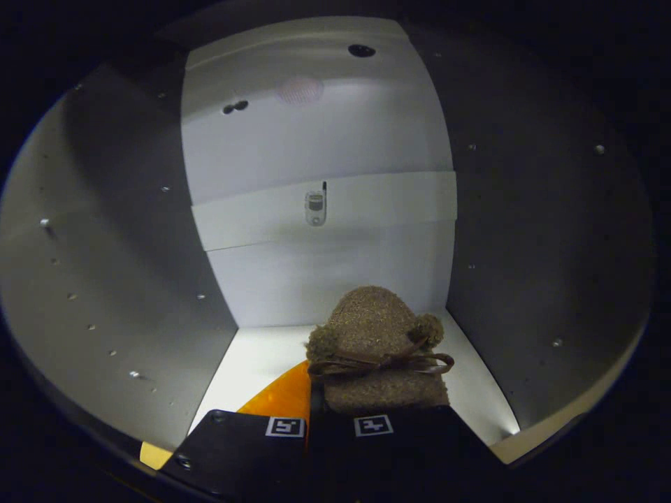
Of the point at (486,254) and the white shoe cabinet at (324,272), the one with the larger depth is the white shoe cabinet at (324,272).
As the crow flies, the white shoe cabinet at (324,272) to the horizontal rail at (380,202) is 12.4cm.
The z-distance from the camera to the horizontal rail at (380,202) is 26.5cm.
